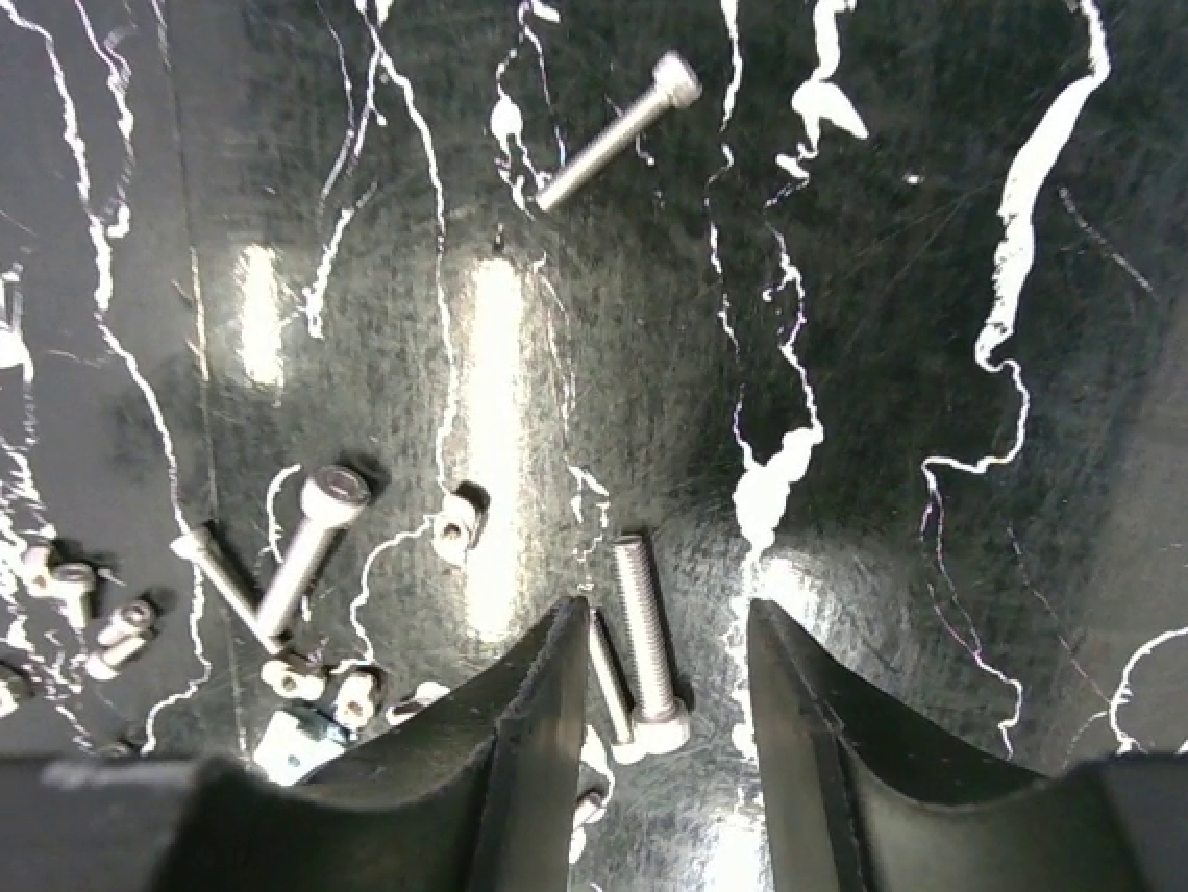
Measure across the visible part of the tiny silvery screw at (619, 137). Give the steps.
Physical size ≈ 3.5 cm
Endpoints: (545, 212), (688, 69)
Size in the image = √((688 − 545)² + (212 − 69)²) = 202 px
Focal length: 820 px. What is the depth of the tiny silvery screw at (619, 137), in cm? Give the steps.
Depth = focal length × physical size ÷ size in the image = 820 × 3.5 ÷ 202 = 14.2 cm
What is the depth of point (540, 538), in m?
0.18
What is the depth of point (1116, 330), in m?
0.14
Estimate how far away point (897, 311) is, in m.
0.15
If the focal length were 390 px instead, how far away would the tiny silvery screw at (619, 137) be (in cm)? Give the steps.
Depth = focal length × physical size ÷ size in the image = 390 × 3.5 ÷ 202 = 6.8 cm
